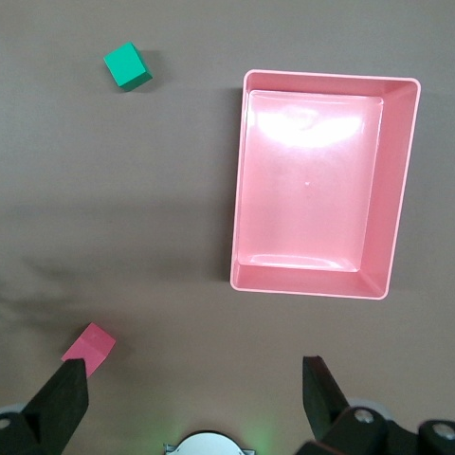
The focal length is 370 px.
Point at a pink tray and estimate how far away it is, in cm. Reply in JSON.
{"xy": [325, 137], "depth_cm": 60.8}
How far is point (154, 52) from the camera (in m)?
0.59
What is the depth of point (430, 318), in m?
0.67
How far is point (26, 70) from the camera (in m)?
0.61
